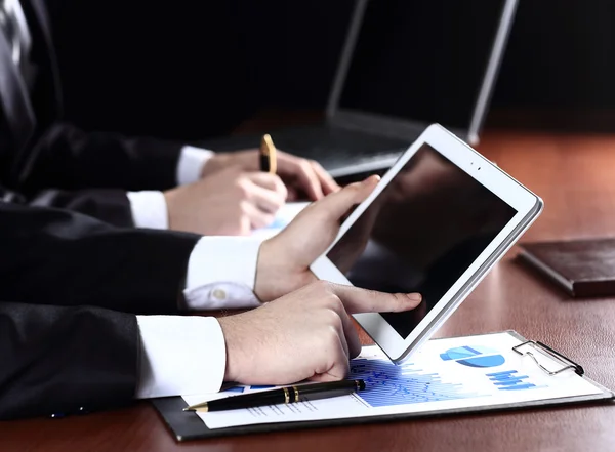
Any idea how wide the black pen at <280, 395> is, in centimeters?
1.0 centimeters.
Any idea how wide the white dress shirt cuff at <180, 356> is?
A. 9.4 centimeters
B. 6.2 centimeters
B
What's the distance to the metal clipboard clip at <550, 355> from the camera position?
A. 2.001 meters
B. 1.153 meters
B
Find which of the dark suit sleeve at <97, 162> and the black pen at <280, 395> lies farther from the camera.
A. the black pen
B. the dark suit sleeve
B
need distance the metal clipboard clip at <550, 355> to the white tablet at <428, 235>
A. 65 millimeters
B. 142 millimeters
B
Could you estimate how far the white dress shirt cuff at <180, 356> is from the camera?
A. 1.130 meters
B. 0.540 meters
A
